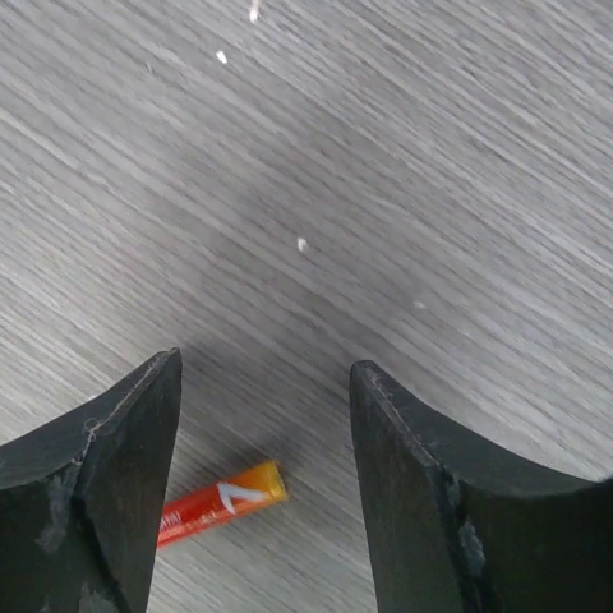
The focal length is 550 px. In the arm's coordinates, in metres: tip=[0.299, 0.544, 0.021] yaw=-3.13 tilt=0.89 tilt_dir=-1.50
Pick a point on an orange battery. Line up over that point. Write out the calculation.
Orange battery: pixel (249, 491)
Going straight down, the gripper lands at: (264, 369)
Offset right in the image ≈ -0.004 m
Offset up in the image ≈ -0.034 m
Image right, in the arm's axes = (cos(yaw), sin(yaw)) = (cos(-3.13), sin(-3.13)) = (-1.000, -0.012)
Image up, in the arm's axes = (-sin(yaw), cos(yaw)) = (0.012, -1.000)
Move = offset right × image right + offset up × image up = -0.004 × (-1.000, -0.012) + (-0.034) × (0.012, -1.000) = (0.004, 0.034) m
Target = tip + move = (0.299, 0.544) + (0.004, 0.034) = (0.303, 0.578) m
Length of the move = √(0.004² + 0.034²) = 0.034 m
Lined up already (within 0.02 m)? 0.034 ≥ 0.02, so no
